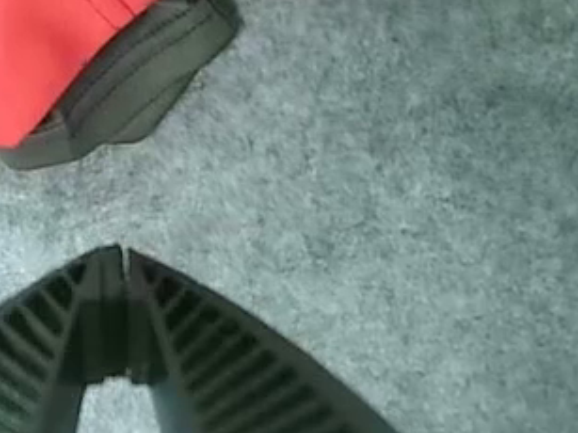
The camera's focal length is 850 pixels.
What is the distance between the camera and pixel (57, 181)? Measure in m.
0.239 m
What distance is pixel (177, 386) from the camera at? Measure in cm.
10.2 cm
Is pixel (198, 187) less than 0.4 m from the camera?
Yes
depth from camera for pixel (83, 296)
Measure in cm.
11.9 cm
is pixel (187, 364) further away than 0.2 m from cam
No
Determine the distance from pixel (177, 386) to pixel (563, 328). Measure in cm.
18.9 cm
